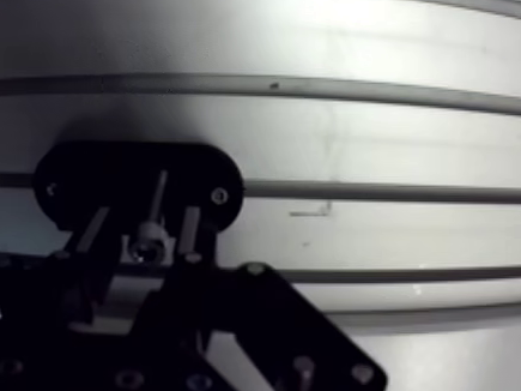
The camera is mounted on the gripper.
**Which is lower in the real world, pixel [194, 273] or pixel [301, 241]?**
Pixel [301, 241].

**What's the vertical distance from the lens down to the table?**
206 millimeters.

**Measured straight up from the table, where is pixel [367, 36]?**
0 millimeters.

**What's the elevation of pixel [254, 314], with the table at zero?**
109 millimeters.

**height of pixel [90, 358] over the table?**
137 millimeters.

